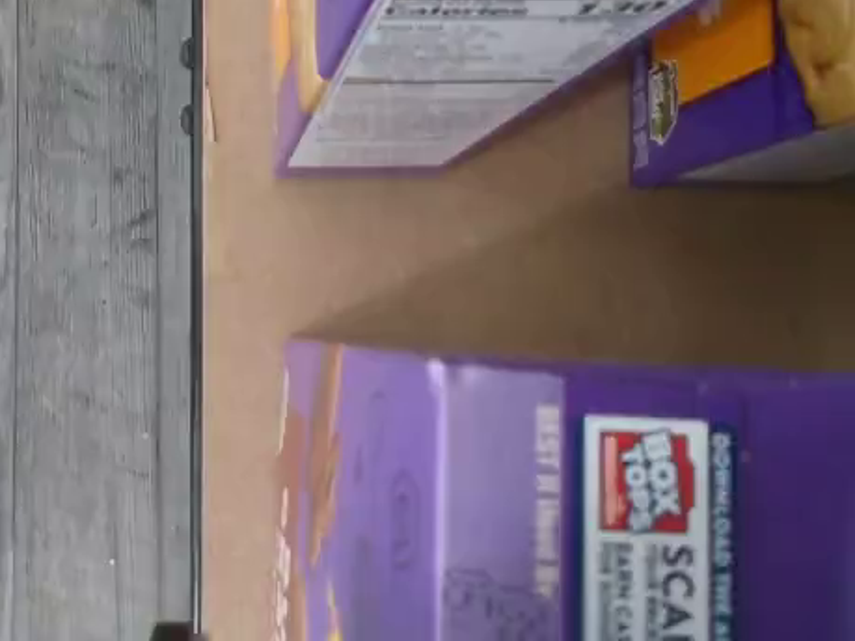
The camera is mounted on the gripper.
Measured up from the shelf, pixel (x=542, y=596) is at 20.3 centimetres.
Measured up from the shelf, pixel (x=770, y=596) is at 20.1 centimetres.
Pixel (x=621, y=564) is 20.3 centimetres above the shelf.
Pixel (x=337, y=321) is 0.0 centimetres above the shelf.
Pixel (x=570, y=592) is 20.3 centimetres above the shelf.
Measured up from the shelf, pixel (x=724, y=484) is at 20.2 centimetres.
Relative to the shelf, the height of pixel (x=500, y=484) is 20.2 centimetres.
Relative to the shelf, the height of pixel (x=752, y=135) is 7.3 centimetres.
